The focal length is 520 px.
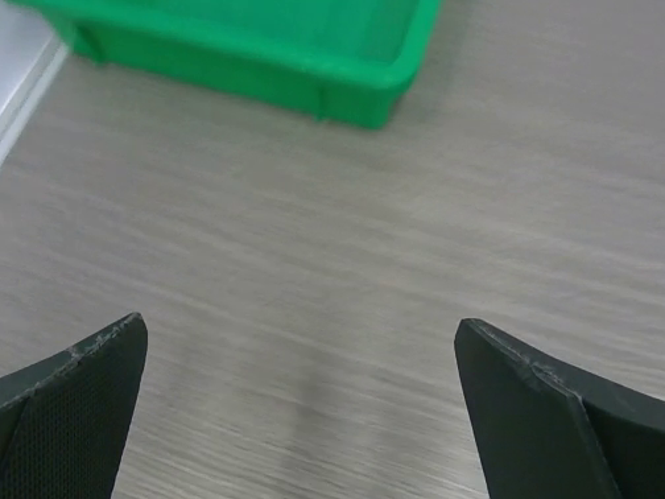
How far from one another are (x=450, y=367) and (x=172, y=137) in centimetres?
21.1

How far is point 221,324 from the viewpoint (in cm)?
27.1

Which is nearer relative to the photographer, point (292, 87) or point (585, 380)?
point (585, 380)

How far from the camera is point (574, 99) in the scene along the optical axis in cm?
32.5

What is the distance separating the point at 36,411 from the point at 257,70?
0.240 m

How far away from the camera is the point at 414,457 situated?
24.3 cm

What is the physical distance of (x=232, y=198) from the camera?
0.986 ft

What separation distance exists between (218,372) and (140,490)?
65 mm

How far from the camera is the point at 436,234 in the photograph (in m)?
0.290

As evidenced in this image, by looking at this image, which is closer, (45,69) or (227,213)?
(227,213)

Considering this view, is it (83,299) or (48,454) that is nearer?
(48,454)

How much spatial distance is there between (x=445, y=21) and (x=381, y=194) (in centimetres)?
14.0

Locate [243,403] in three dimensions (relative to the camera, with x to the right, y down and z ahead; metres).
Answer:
(-0.045, 0.077, 0.254)

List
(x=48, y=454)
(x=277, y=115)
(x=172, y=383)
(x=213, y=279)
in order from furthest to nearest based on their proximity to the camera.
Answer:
(x=277, y=115), (x=213, y=279), (x=172, y=383), (x=48, y=454)

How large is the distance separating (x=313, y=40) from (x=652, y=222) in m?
0.233

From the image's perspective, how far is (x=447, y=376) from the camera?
0.848 ft

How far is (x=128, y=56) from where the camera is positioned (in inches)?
12.74

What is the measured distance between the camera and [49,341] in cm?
26.8

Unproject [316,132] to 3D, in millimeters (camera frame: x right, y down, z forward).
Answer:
(-10, -71, 318)

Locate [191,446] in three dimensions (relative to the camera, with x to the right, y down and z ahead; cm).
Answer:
(-6.9, 9.6, 24.6)

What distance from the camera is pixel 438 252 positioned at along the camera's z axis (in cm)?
28.5

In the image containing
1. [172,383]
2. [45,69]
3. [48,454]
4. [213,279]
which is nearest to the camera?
[48,454]

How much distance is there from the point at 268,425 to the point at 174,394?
5.1 cm
